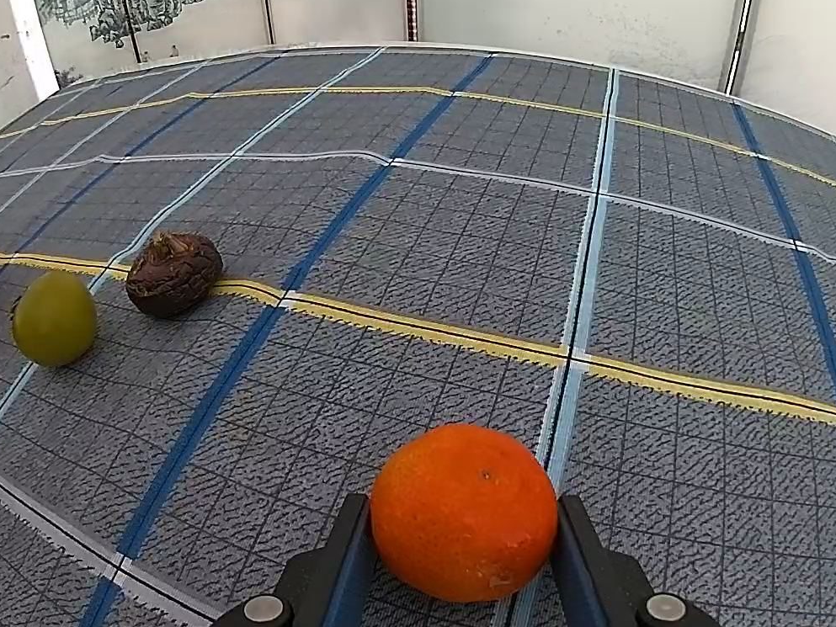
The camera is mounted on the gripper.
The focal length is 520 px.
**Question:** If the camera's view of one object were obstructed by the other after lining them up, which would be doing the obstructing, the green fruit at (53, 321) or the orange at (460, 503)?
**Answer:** the orange

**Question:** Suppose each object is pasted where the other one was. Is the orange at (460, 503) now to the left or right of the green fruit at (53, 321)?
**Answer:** left

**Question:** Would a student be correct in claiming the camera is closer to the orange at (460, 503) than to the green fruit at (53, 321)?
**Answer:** yes

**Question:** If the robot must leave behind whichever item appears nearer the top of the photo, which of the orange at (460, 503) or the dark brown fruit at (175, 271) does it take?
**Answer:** the orange

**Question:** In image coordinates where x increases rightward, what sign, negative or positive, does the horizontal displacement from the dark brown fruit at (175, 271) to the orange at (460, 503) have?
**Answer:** positive

